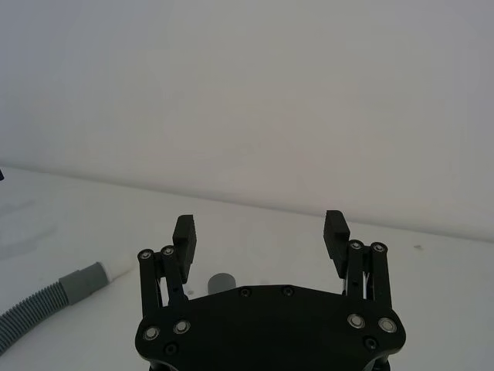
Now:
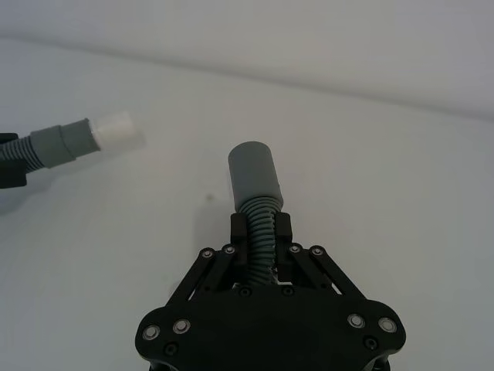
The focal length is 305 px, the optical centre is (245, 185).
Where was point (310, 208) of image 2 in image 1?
hidden
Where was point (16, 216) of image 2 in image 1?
[40, 333]
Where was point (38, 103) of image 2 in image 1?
[58, 237]
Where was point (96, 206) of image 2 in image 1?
[106, 321]
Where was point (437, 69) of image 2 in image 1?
[358, 208]
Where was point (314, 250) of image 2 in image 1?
on the gripper
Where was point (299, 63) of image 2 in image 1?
[261, 203]
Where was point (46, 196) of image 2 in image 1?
[65, 315]
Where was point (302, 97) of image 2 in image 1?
[264, 230]
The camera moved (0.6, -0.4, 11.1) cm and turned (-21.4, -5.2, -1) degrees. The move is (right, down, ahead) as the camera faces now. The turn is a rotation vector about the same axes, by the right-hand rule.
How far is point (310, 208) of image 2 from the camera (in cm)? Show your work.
In image 1: hidden, so can't triangulate
Depth ≈ 26.3 cm
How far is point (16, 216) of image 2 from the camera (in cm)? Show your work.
In image 1: (40, 333)
Lens distortion: small
With the camera's turn undone = (40, 333) rotated by (21.4, 5.2, 1) degrees = (93, 202)
Shift in x = 93 - 16 = 77 px
Pixels from centre = 93 - 245 = -152 px
Depth = (focal length * move right - pixels from centre * move ahead) / shift = (305 * 0.6 - (-152) * 11.1) / 77 = (183 - (-1687.2)) / 77 = 1870.2 / 77 = 24.3 cm
